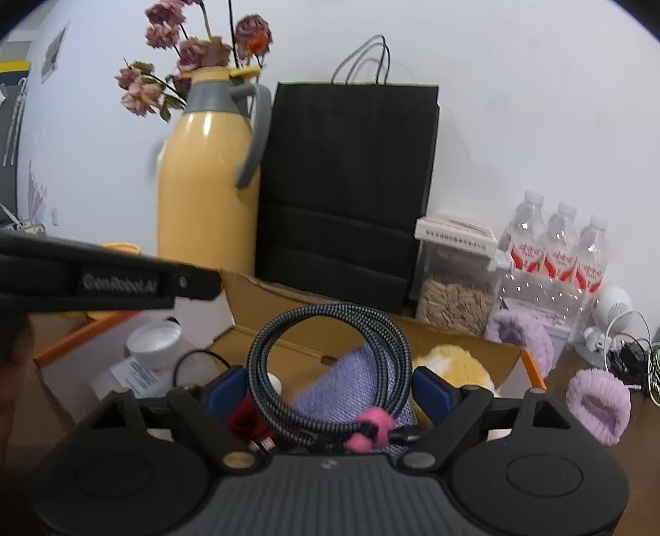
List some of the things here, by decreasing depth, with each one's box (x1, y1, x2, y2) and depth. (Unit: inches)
black paper bag: [256, 83, 439, 312]; 15.3 in
clear plastic bottle: [500, 190, 546, 273]; 15.0 in
dried pink flower: [115, 67, 141, 90]; 14.8 in
clear plastic food jar: [416, 241, 511, 336]; 14.3 in
clear plastic bottle: [541, 202, 578, 282]; 14.1 in
dried pink flower: [121, 78, 162, 116]; 13.2 in
cardboard box: [35, 271, 544, 421]; 12.2 in
small white box: [415, 214, 497, 258]; 12.2 in
yellow thermos jug: [158, 67, 271, 275]; 11.9 in
purple cloth: [485, 309, 556, 378]; 11.0 in
yellow plush toy: [412, 345, 497, 425]; 7.0 in

